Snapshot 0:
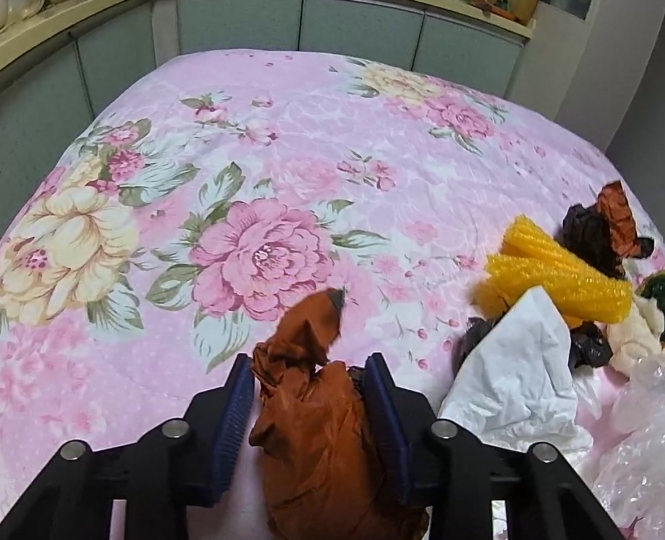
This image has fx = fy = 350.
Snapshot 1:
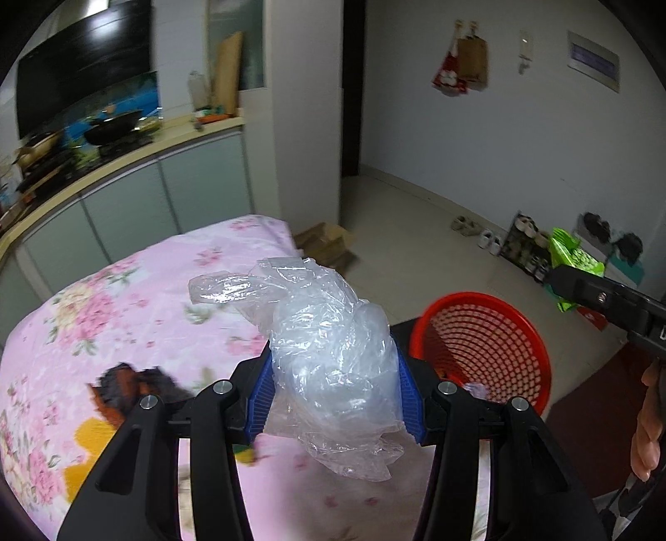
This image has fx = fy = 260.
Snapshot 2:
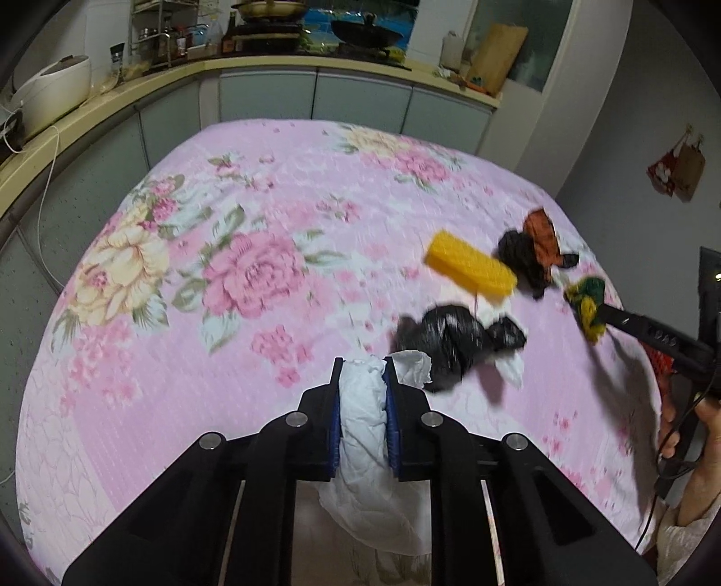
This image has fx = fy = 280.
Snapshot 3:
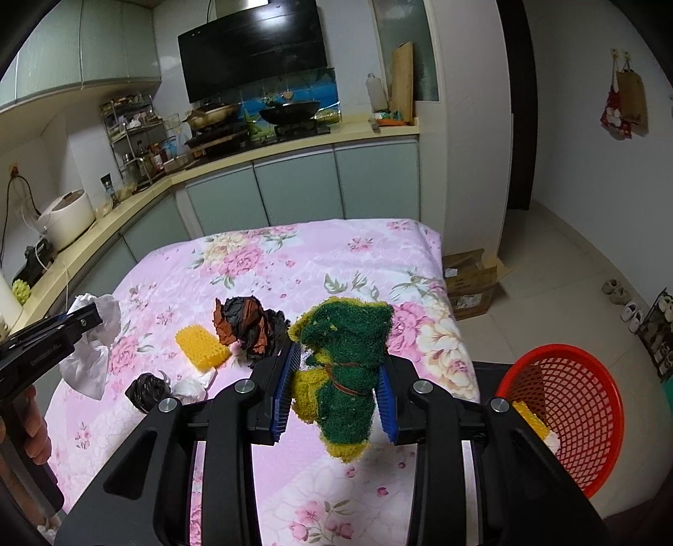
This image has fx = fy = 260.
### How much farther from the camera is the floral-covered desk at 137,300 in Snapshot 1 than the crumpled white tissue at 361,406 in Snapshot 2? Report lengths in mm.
177 mm

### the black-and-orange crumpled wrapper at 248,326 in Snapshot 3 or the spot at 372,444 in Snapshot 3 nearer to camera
The spot at 372,444 in Snapshot 3

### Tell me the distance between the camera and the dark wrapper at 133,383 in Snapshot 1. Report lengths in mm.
158 mm

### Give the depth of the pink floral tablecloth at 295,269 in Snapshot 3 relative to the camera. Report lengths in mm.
396 mm

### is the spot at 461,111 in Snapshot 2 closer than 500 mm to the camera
No

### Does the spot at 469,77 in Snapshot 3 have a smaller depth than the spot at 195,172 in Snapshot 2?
No

